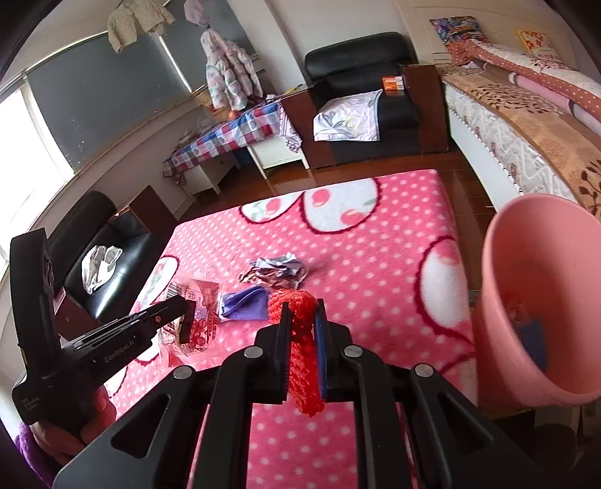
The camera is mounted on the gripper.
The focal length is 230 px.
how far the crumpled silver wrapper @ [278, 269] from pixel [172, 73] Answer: 275.2 centimeters
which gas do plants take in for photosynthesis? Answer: Carbon dioxide
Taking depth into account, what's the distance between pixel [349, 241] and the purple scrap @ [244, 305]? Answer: 14.0 centimeters
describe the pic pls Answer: A black gripper holds a red-orange mesh item over a table with a few crumpled scraps on it, in a room with a bed, black armchairs and a large bin.
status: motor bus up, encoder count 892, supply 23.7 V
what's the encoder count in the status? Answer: The encoder count is 892.
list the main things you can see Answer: There's a black gripper, a red-orange mesh item, some crumpled scraps and a clear and red packet on a covered table, plus a bin, black armchairs, a bed and hanging clothes.
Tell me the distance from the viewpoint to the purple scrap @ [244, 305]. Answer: 24.2 centimeters
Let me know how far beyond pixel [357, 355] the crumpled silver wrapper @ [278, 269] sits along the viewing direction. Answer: 18.2 centimeters
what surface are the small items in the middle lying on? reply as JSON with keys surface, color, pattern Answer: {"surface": "cloth-covered table", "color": "pink", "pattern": "white polka dots"}
